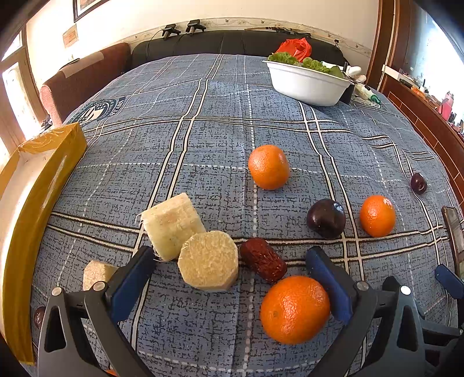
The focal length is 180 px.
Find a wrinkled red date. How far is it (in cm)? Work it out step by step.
Pixel: (263, 264)
Edge pixels: (252, 270), (274, 249)
Size in the image = sqrt((274 - 252)^2 + (270 - 249)^2) = 30 px
Real size ≈ 1.7 cm
Depth = focal length * real size / size in the image = 180 * 1.7 / 30 = 10.2 cm
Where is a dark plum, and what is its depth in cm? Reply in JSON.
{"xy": [326, 218], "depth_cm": 10.6}
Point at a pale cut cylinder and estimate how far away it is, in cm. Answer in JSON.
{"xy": [209, 261], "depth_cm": 8.0}
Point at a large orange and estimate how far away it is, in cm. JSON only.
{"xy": [295, 309], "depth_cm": 6.7}
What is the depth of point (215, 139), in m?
0.178
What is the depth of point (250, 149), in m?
0.170
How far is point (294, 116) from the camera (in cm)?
20.7
